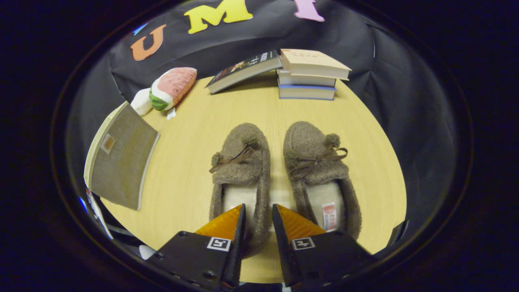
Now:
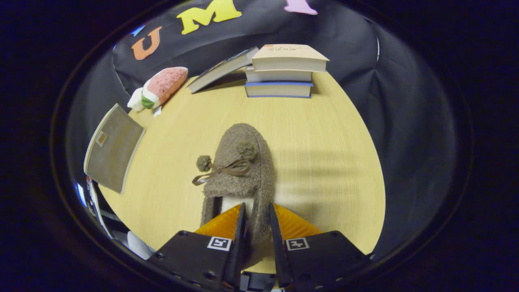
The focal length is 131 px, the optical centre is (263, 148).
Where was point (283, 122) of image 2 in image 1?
[322, 121]
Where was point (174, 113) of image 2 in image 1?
[196, 114]
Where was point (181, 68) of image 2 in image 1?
[190, 69]
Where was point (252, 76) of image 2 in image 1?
[284, 79]
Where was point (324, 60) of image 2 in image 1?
[347, 69]
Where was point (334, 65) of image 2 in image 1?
hidden
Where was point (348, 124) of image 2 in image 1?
[366, 122]
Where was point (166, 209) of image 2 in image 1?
hidden
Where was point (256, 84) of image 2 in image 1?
[289, 86]
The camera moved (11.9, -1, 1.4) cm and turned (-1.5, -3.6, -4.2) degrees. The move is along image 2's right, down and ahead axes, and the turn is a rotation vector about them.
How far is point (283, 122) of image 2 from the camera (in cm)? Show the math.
Same point in image 1: (322, 121)
Lens distortion: too large to triangulate
Estimated depth ~ 25.0 cm
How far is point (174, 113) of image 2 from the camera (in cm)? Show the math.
Same point in image 1: (196, 114)
Lens distortion: too large to triangulate
Estimated depth ~ 34.0 cm
